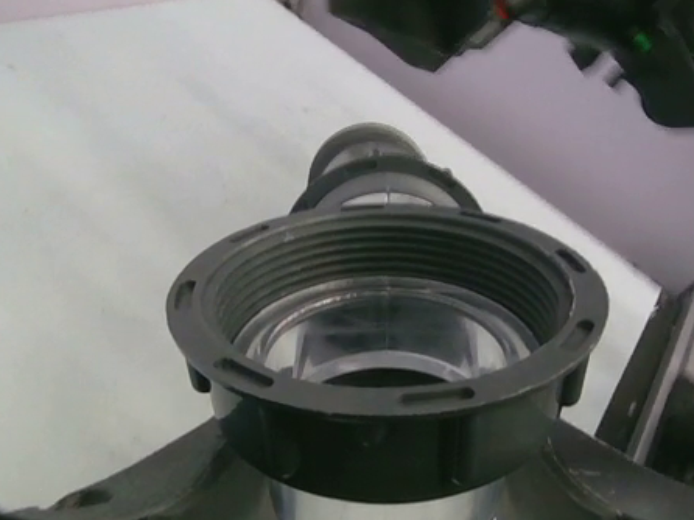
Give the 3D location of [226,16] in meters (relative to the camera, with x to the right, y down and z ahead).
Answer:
(-0.151, -0.306, 0.807)

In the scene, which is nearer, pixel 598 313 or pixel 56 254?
pixel 598 313

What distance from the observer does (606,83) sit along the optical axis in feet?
2.404

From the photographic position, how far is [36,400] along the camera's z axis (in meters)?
0.388

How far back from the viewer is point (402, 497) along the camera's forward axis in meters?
0.087

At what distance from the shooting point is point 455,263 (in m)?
0.130

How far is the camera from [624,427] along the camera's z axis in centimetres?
54.4

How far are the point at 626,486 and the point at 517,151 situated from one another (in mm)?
799

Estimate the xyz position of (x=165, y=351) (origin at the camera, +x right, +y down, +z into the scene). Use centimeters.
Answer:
(-12.8, 6.5, 44.3)

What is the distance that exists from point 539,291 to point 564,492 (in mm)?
44

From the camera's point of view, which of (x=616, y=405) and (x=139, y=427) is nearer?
(x=139, y=427)

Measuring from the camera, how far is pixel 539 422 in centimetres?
8.9

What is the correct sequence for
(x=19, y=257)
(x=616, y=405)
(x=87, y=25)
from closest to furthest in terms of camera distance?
(x=19, y=257) < (x=616, y=405) < (x=87, y=25)

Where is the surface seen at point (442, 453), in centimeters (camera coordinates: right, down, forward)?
(1.3, 2.7, 8.3)

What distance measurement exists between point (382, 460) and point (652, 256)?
2.628 ft

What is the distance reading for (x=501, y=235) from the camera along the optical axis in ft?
0.405

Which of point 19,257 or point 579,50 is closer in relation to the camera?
point 579,50

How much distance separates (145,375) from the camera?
424mm

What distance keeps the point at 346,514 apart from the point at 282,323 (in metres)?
0.044

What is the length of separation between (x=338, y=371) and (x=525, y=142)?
75.3 cm

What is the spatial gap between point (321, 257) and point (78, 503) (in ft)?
0.230

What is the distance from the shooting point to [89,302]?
0.450 metres

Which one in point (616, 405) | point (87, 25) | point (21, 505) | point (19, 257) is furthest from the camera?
point (87, 25)
